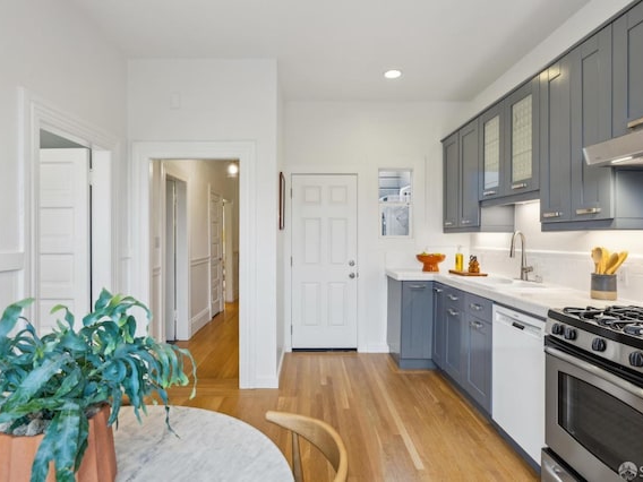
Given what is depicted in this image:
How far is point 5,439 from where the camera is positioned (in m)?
0.74

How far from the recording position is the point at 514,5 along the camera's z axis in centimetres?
241

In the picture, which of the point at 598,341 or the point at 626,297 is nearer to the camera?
the point at 598,341

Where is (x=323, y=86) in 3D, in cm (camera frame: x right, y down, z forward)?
(2, -156, 379)

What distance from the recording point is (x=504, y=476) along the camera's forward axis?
2026 millimetres

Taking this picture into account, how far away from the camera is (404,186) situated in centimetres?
432

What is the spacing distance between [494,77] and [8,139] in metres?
3.77

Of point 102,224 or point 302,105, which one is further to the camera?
point 302,105

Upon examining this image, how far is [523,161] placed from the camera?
2709 millimetres

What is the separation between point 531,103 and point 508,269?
149 centimetres

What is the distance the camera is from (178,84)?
3286 mm

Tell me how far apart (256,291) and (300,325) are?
3.84ft

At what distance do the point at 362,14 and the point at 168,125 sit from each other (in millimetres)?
1849

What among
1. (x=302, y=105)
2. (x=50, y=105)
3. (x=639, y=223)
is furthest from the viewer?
(x=302, y=105)

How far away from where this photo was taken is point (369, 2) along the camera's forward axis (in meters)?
2.43

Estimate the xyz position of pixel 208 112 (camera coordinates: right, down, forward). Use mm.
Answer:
(-971, -1112, 3274)

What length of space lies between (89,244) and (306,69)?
2.34m

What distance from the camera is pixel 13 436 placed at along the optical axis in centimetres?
74

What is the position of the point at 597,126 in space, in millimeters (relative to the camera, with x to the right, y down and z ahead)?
(1505, -627, 1999)

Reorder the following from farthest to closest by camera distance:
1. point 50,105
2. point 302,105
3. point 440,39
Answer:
point 302,105 > point 440,39 > point 50,105

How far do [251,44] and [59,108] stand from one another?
1.45m

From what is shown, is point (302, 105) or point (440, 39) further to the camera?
point (302, 105)

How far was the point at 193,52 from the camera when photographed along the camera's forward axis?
3168 millimetres
